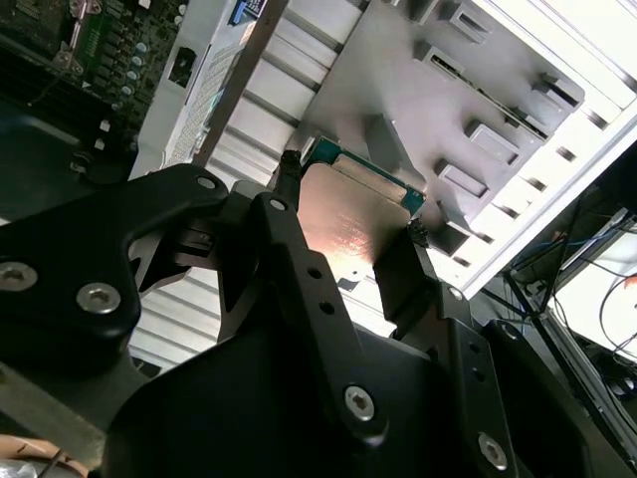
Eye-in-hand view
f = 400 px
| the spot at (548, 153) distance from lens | 40.3 centimeters. |
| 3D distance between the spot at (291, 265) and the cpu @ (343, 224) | 6.3 centimeters. |
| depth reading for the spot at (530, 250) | 144.3 centimeters. |
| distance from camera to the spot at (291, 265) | 8.5 centimeters. |
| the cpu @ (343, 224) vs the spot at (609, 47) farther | The spot at (609, 47). |
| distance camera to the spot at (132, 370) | 6.5 centimeters. |
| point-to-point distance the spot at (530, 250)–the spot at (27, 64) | 152.6 centimeters. |
